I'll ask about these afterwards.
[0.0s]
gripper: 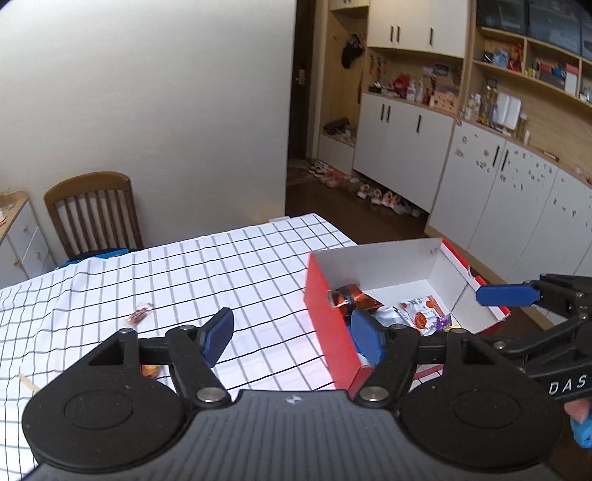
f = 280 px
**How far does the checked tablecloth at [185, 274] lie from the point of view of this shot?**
~0.510 m.

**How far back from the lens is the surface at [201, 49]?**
~0.853 m.

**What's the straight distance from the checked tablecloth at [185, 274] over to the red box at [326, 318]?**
~0.296 m.

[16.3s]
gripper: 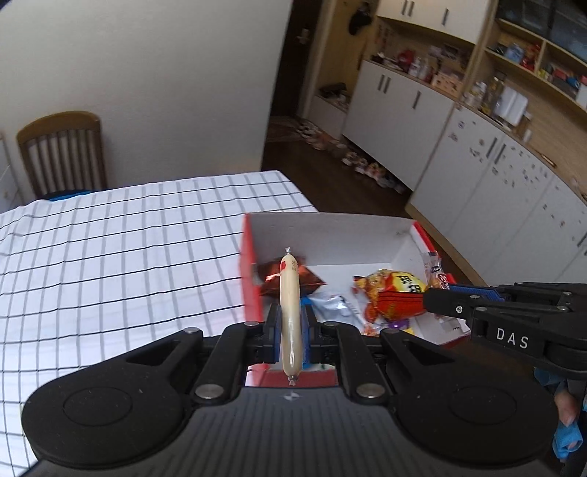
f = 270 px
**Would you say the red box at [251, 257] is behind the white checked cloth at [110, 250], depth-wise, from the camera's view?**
No.

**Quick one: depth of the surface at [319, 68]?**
~2.454 m.

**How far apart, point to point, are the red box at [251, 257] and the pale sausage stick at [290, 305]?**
~0.162 m.

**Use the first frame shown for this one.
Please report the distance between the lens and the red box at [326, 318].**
~0.365 m.

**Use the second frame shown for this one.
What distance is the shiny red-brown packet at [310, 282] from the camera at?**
~0.343 m.

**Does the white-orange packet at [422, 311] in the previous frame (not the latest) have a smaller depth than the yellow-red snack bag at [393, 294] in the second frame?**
No.

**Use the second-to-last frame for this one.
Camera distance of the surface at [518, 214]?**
~1.297 m.

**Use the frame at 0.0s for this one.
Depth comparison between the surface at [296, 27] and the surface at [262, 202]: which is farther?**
The surface at [296, 27].

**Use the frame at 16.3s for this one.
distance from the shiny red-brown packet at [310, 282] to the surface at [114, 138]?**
~1.071 m.

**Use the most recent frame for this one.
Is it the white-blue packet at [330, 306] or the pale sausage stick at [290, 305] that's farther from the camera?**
The white-blue packet.

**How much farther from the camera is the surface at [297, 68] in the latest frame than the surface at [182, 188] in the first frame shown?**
1.365 m.

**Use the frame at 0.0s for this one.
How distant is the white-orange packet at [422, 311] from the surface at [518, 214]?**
~1.504 m.

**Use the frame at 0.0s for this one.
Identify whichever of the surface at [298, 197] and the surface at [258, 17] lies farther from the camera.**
The surface at [298, 197].

